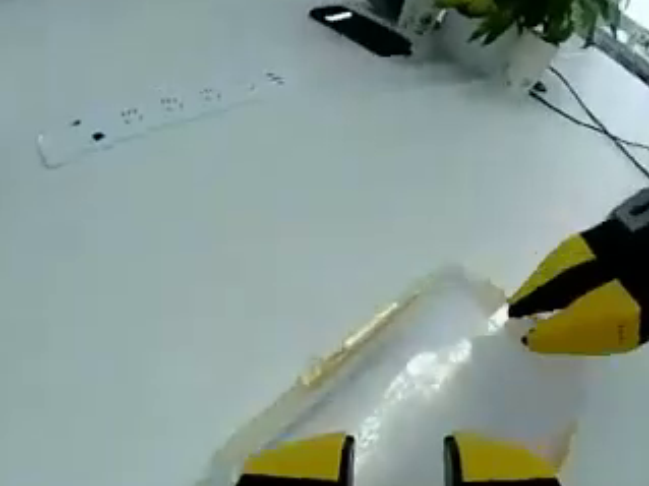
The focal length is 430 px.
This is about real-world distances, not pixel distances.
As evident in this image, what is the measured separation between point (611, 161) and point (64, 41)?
81.7cm

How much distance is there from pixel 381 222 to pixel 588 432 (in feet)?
0.744

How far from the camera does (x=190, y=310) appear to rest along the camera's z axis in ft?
0.816

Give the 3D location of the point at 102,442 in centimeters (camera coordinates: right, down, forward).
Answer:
(-11.8, 10.0, 18.3)

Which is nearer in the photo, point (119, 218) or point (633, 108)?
point (119, 218)

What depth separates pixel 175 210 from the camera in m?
0.297

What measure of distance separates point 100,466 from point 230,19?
0.570 meters

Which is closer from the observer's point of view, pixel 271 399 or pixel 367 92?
pixel 271 399

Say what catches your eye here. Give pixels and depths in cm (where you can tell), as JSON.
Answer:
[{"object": "dark phone", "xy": [363, 33], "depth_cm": 60.9}, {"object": "white power strip", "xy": [153, 116], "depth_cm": 36.3}, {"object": "yellow latch", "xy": [344, 340]}, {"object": "white counter", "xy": [62, 306], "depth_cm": 22.6}, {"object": "clear container", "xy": [428, 385]}]

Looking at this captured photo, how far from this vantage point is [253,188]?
1.086 ft

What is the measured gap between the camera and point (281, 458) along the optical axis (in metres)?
0.096

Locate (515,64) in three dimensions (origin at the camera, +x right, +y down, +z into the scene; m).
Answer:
(0.288, -0.281, 0.580)

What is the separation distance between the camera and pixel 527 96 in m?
0.640

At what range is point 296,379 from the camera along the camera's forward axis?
0.235m

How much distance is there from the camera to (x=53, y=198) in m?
0.276

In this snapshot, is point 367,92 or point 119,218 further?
point 367,92

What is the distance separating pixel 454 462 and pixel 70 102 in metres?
0.428

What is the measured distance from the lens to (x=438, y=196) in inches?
15.00
